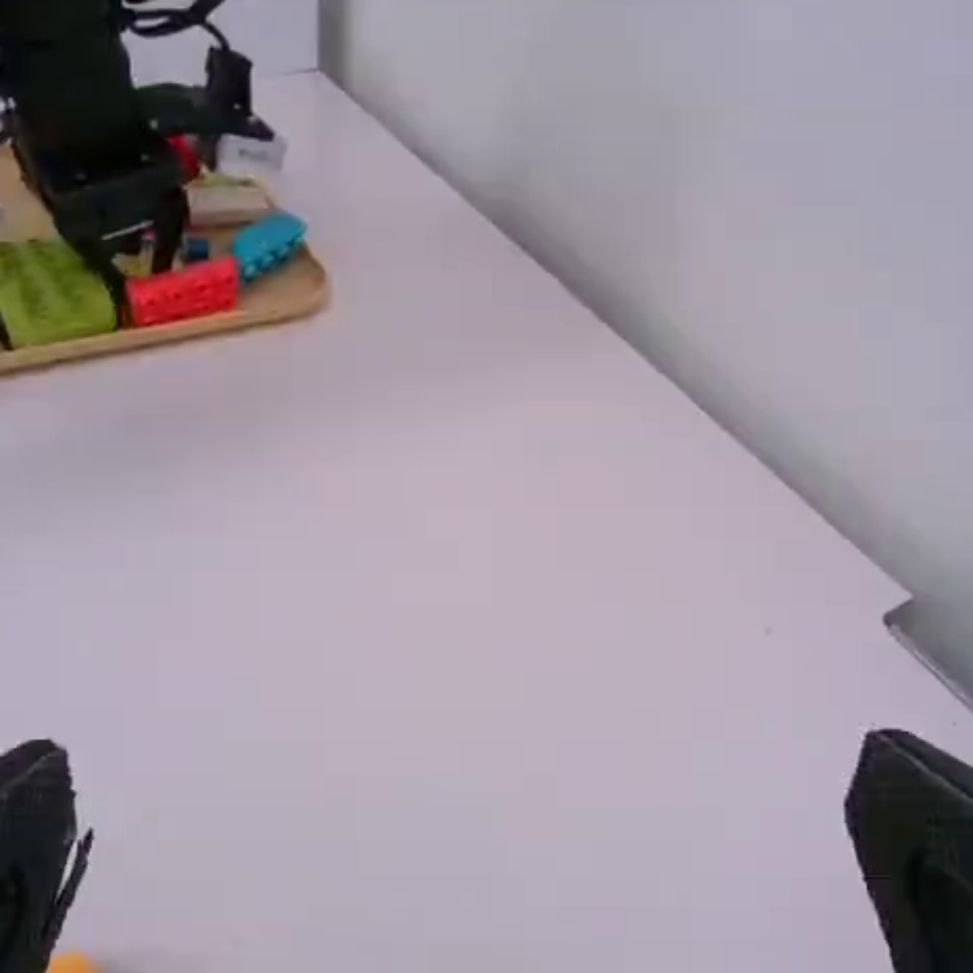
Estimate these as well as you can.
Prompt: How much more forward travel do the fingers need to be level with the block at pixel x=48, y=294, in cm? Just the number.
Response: 37.7

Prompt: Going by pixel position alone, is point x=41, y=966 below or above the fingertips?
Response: below

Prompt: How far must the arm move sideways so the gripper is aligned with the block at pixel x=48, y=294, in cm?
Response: left by 23.0

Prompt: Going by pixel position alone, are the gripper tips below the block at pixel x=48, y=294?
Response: yes

